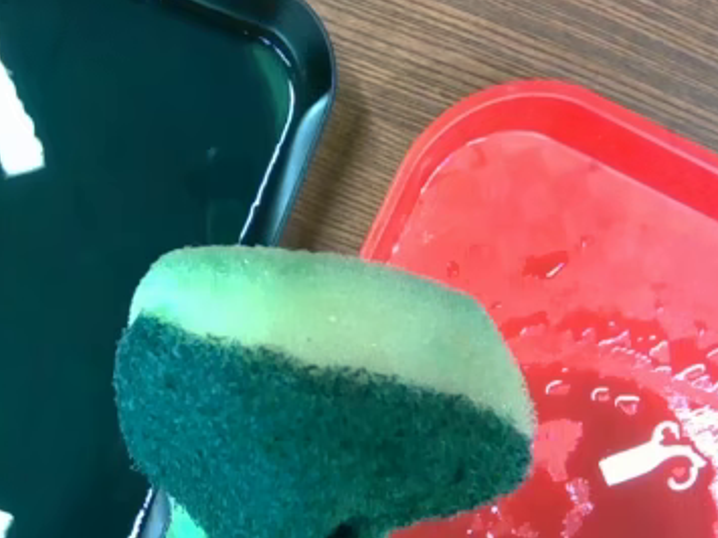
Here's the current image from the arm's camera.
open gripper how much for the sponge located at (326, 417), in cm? 4.8 cm
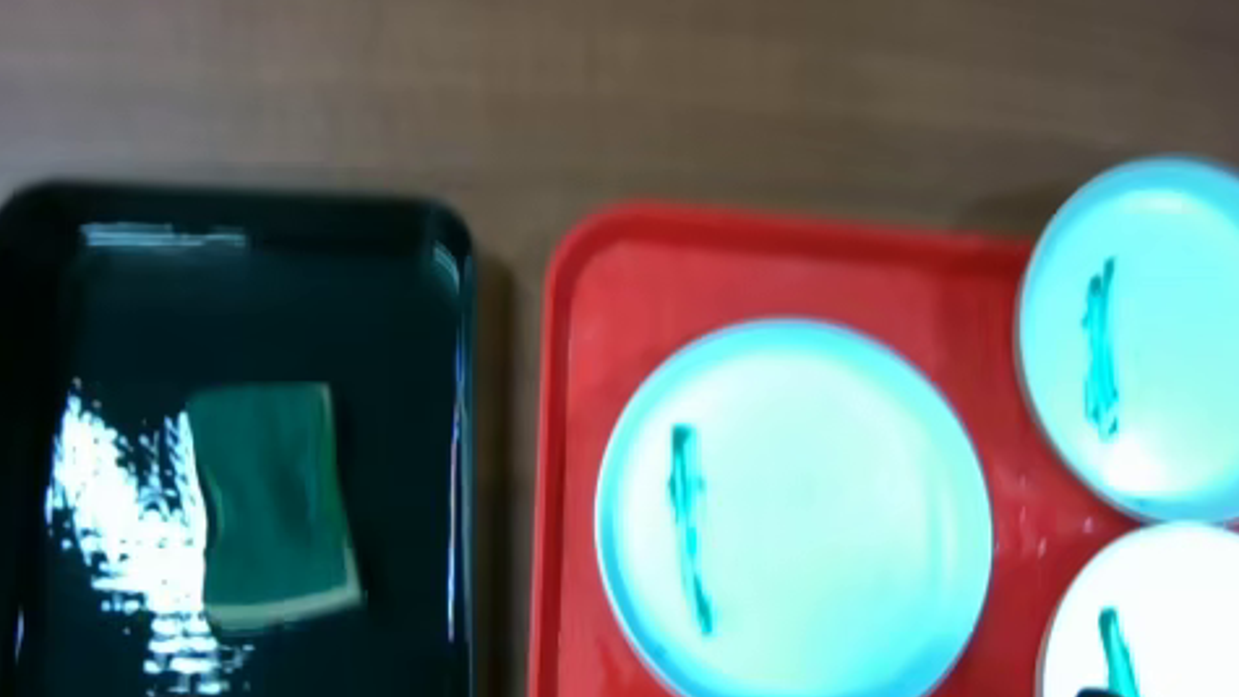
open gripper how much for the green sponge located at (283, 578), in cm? 4.9 cm
